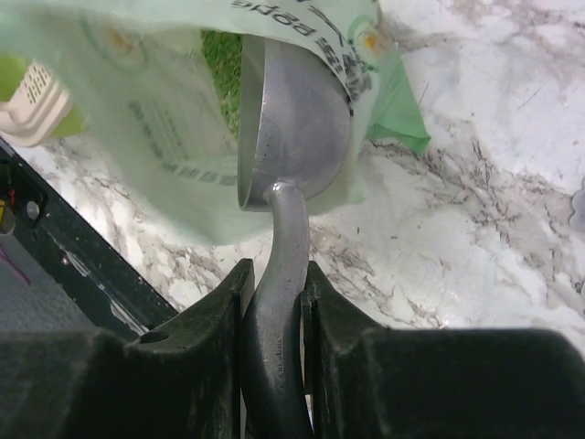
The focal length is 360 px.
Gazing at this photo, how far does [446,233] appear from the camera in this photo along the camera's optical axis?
1.081 ft

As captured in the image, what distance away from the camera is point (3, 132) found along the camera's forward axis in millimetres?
437

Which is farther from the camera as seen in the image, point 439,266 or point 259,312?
point 439,266

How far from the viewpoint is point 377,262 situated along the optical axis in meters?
0.359

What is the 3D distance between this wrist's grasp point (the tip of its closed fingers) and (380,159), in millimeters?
231

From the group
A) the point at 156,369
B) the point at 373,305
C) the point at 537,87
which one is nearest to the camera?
the point at 156,369

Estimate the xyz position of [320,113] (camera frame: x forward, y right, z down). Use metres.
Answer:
(0.144, 0.010, -0.043)

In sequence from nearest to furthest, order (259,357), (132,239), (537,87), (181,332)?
(181,332), (259,357), (537,87), (132,239)

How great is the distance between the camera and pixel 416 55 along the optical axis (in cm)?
32.4

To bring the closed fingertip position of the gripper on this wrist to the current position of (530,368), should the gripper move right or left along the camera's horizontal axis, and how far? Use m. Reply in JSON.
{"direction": "right", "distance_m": 0.028}

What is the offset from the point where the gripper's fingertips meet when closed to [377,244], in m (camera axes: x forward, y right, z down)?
(0.208, 0.089, 0.005)

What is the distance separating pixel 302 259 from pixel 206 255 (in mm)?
342

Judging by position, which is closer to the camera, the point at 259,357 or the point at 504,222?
the point at 259,357

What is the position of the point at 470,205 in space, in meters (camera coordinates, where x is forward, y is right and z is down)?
(0.319, 0.157, -0.014)

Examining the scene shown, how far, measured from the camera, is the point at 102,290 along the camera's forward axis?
1.733 feet

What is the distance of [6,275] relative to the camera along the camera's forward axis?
24.76 inches

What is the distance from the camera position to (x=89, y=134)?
50.9 cm

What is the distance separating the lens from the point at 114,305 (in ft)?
1.709

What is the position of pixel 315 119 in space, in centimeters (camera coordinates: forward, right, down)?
(14.3, 0.9, -4.0)

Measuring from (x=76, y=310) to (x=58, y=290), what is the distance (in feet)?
0.163

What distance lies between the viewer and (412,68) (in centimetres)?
32.6

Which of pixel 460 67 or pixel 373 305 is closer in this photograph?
pixel 460 67

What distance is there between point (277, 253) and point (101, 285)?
50.0cm

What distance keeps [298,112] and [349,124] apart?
0.083ft

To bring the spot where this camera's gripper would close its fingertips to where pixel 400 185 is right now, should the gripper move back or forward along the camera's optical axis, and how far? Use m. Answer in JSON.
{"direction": "forward", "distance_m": 0.193}

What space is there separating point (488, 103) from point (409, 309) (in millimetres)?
200

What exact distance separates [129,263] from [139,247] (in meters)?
0.033
